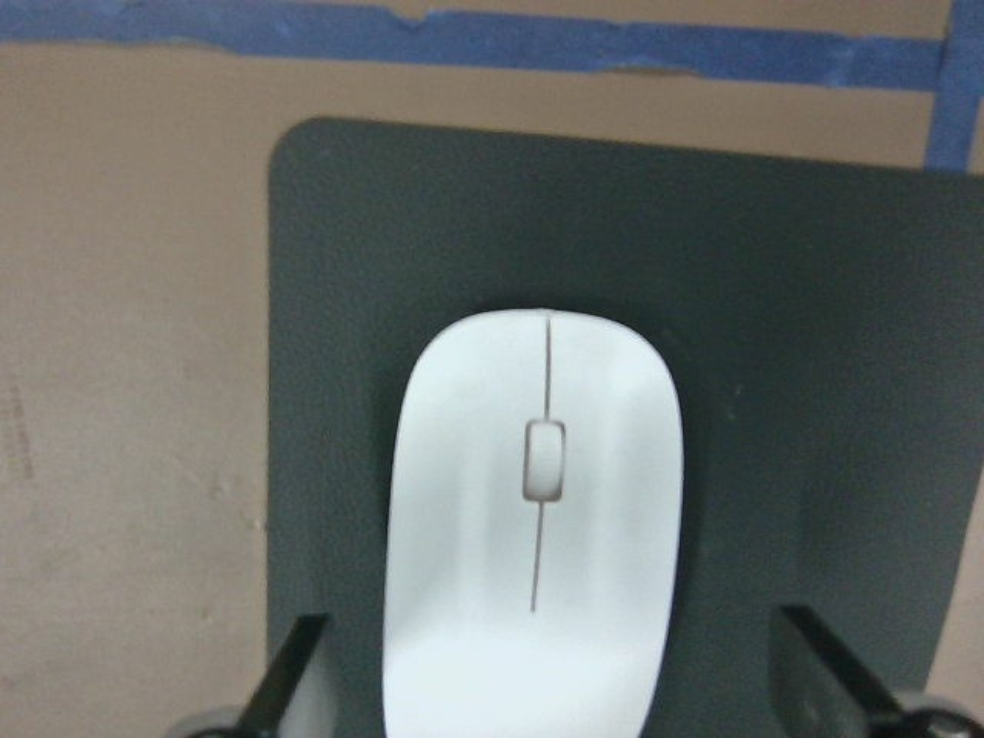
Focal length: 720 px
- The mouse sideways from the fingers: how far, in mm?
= 3 to the left
